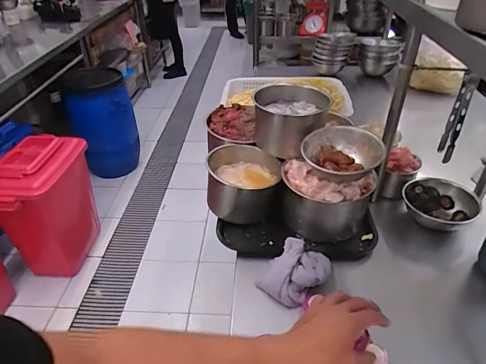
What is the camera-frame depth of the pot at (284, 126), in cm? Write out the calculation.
Opposite edges: (253, 101), (331, 101)
Actual size across the view ≈ 18.6 cm
Size in the image = 331 − 253 = 78 px
Focal length ≈ 360 px
Distance = focal length × actual size ÷ size in the image = 360 × 18.6 ÷ 78 = 85.8 cm
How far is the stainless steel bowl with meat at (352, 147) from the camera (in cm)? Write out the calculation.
Opposite edges: (300, 152), (385, 152)
Actual size across the view ≈ 17.0 cm
Size in the image = 385 − 300 = 85 px
Distance = focal length × actual size ÷ size in the image = 360 × 17.0 ÷ 85 = 72.0 cm
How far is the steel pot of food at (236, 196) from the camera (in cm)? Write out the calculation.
Opposite edges: (243, 144), (243, 224)
Actual size across the view ≈ 18.8 cm
Size in the image = 224 − 144 = 80 px
Distance = focal length × actual size ÷ size in the image = 360 × 18.8 ÷ 80 = 84.6 cm
